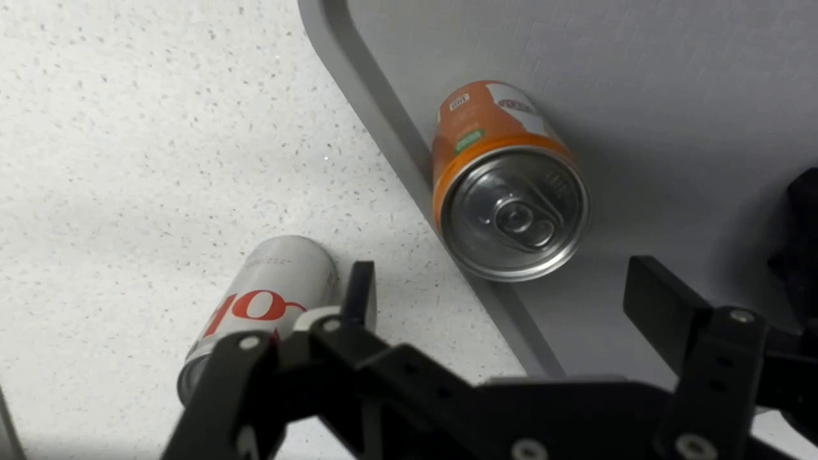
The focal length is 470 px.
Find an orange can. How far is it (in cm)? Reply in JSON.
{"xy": [510, 192], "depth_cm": 16.1}
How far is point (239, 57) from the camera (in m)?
0.24
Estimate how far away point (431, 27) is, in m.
0.23
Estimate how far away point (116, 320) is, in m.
0.33
